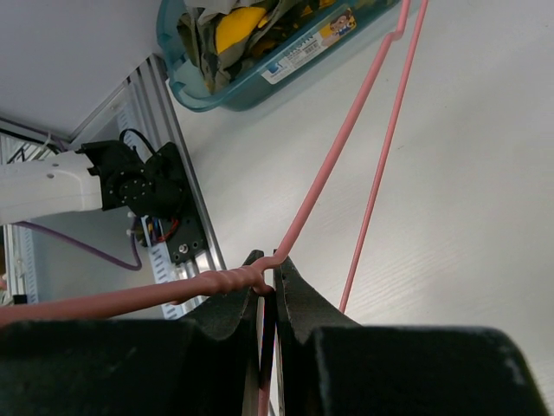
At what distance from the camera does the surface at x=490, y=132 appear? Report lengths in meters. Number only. 0.334
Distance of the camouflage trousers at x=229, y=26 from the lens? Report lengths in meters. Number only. 0.369
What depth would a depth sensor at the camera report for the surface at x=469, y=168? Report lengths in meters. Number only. 0.338
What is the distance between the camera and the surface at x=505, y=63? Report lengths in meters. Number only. 0.337
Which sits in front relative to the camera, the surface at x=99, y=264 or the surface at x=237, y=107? surface at x=237, y=107
